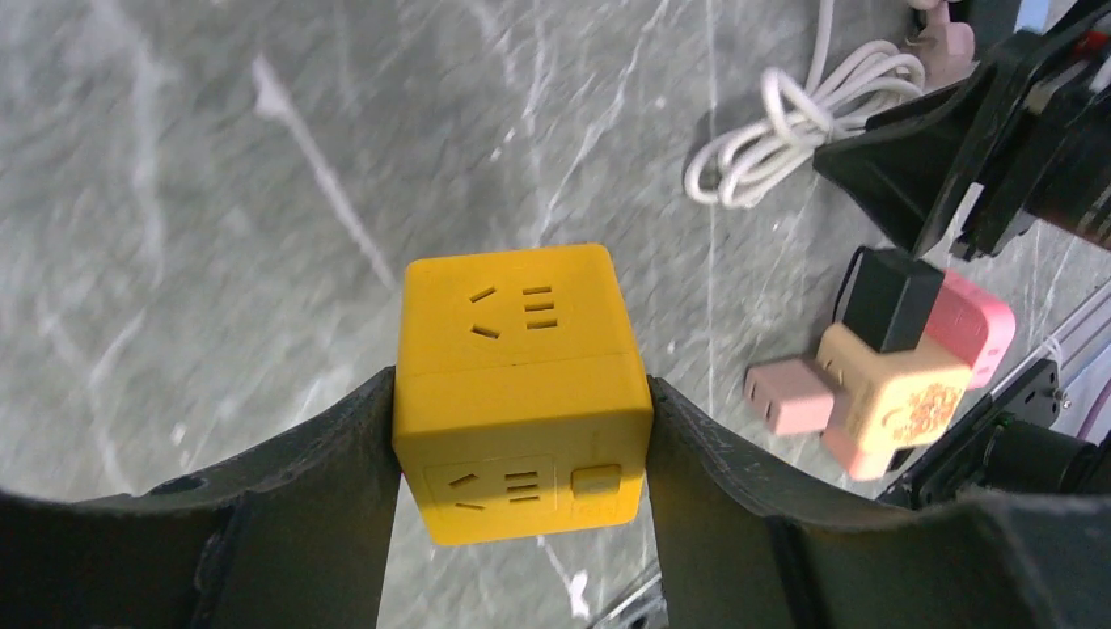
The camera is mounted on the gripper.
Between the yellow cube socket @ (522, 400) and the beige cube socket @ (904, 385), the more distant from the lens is the beige cube socket.
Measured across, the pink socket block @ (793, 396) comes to 2 inches.
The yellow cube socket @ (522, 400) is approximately 2 inches in width.
